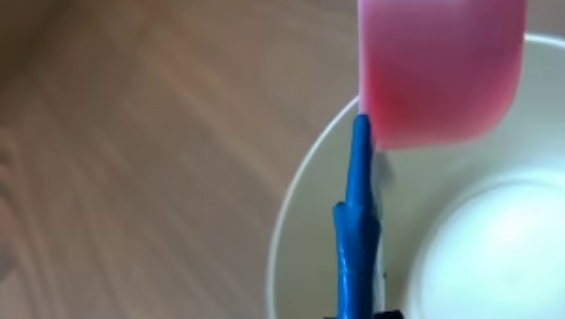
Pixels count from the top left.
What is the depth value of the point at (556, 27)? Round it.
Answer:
approx. 34cm
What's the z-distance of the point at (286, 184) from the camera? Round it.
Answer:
approx. 43cm
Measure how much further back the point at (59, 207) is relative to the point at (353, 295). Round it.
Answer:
approx. 55cm
